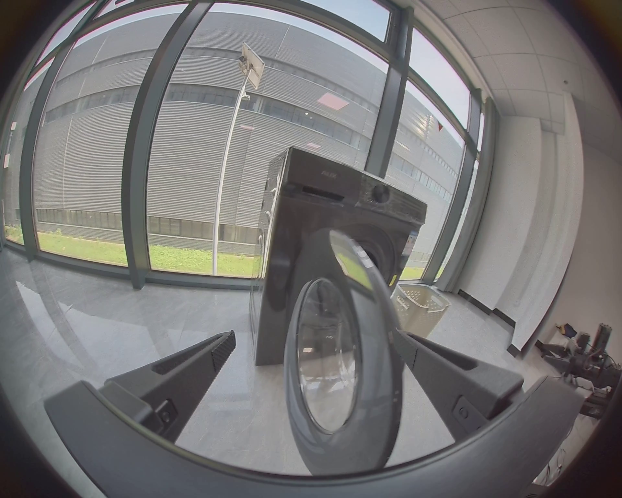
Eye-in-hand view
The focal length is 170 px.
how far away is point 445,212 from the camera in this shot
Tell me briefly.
65.8 inches.

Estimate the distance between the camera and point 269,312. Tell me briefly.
20.0 inches, roughly.

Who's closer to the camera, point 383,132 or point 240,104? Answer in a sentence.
It looks like point 240,104 is nearer.

